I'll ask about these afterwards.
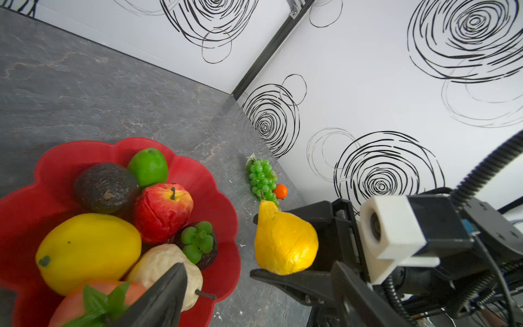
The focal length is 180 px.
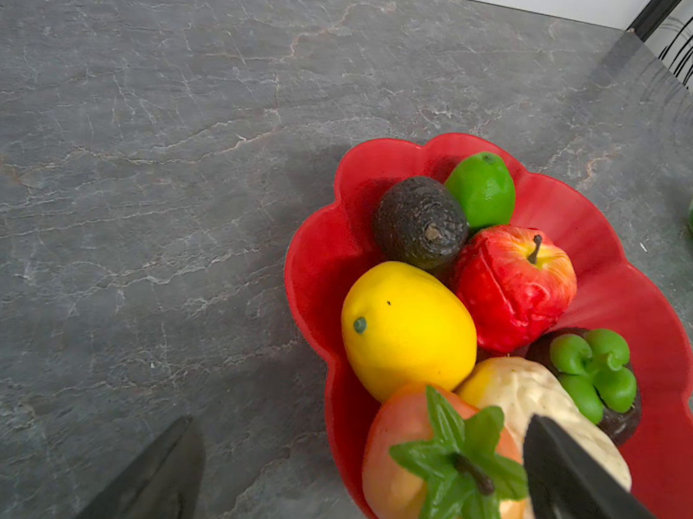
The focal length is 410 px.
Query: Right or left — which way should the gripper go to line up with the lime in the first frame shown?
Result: Left.
